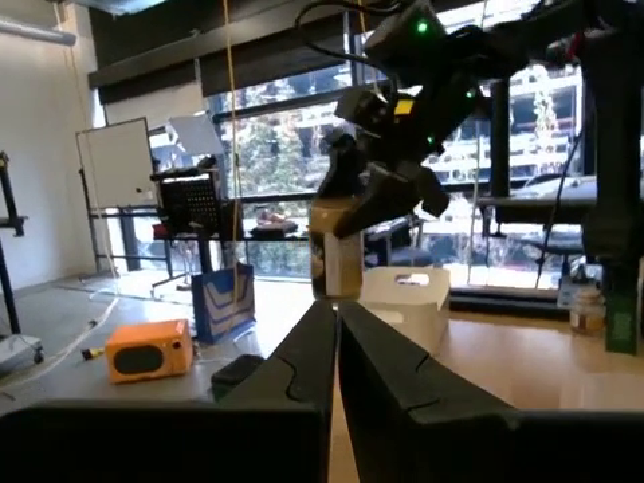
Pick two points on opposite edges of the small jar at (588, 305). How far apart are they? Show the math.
Real size ≈ 6.8 cm
Opposite edges: (588, 286), (588, 334)
Size in pixels = 334 − 286 = 48 px
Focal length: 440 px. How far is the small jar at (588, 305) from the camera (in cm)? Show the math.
Distance from the camera = focal length × real size ÷ size in pixels = 440 × 6.8 ÷ 48 = 62.3 cm
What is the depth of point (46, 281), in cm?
501.0
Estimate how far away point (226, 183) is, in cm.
265.2
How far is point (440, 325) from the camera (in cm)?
62.2
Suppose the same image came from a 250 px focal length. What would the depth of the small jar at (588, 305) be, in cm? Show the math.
Distance from the camera = focal length × real size ÷ size in pixels = 250 × 6.8 ÷ 48 = 35.4 cm
